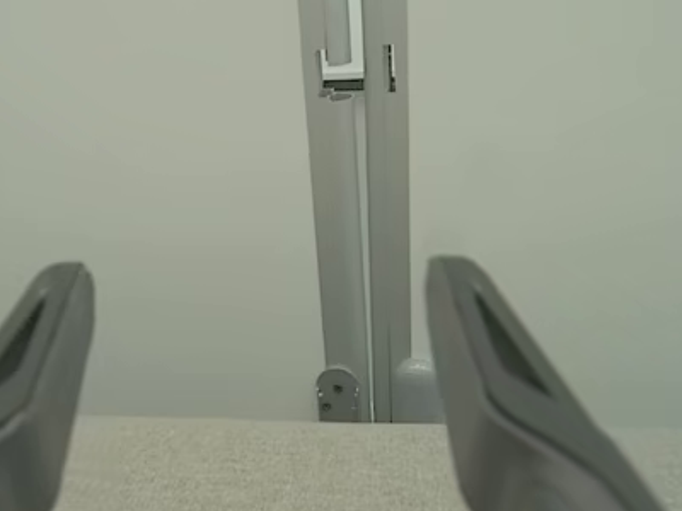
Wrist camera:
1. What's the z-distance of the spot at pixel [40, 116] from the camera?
65.5 centimeters.
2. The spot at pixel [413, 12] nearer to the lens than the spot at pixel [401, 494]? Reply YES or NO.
NO.
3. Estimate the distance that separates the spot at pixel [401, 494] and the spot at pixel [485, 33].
36.5 centimeters.
